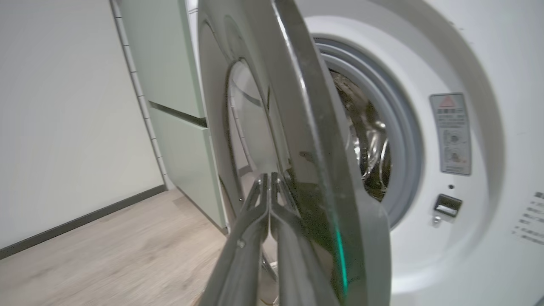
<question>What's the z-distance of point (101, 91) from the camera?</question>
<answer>90.4 centimeters.</answer>
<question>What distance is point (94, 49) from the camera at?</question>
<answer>84.5 centimeters.</answer>
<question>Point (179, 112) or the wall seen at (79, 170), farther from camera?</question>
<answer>The wall seen at (79, 170).</answer>
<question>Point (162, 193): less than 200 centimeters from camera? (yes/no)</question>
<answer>Yes.</answer>
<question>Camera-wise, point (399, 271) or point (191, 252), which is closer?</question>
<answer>Point (399, 271).</answer>
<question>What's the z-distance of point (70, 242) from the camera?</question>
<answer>88.0 centimeters.</answer>
